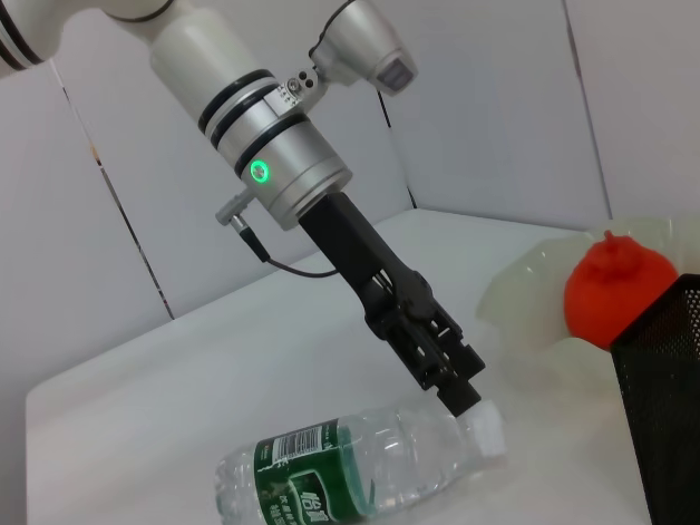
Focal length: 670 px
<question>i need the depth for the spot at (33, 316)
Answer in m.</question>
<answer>Approximately 0.871 metres</answer>
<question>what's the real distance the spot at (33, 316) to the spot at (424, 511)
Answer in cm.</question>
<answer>Approximately 65.0 centimetres</answer>
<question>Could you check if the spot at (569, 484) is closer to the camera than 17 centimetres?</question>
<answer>No</answer>
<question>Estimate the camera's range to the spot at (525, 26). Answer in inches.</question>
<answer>Approximately 26.9 inches</answer>
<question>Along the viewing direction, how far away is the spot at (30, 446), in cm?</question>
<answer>Approximately 69.0 centimetres</answer>
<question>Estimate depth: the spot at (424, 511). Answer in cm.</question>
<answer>Approximately 40.5 centimetres</answer>
